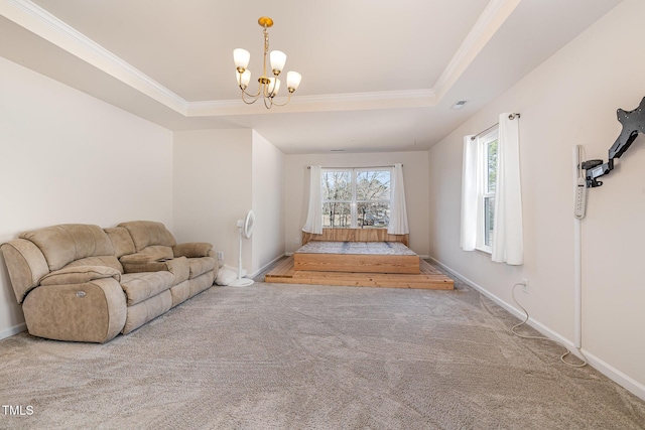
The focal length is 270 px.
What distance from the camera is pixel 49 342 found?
2.27 m

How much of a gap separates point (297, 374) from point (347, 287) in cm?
211

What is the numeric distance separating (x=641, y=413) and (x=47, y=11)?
466 cm

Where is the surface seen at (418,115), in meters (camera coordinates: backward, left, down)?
(-3.73, -1.32, -1.37)

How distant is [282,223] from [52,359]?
4.45m

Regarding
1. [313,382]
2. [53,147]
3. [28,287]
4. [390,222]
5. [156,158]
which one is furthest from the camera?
[390,222]

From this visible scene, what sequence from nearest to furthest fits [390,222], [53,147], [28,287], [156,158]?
[28,287], [53,147], [156,158], [390,222]

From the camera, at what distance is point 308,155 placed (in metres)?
6.37

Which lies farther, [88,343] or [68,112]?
[68,112]

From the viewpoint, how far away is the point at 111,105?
3.38m

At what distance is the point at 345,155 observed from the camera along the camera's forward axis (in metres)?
6.25

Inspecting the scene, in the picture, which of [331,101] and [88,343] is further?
[331,101]

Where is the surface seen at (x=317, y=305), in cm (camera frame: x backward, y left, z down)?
(-318, 5, 106)

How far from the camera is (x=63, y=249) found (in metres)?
2.49

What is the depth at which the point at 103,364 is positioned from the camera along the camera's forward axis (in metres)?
1.97

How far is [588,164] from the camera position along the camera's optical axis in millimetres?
1905

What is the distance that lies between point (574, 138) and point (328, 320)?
2.59 metres

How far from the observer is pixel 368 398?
63.1 inches

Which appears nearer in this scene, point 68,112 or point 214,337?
point 214,337

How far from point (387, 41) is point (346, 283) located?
300 cm

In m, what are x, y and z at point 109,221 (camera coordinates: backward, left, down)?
(-3.38, 2.65, 0.08)

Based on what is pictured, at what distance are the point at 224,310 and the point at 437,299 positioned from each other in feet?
8.32

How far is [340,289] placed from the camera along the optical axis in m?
3.80
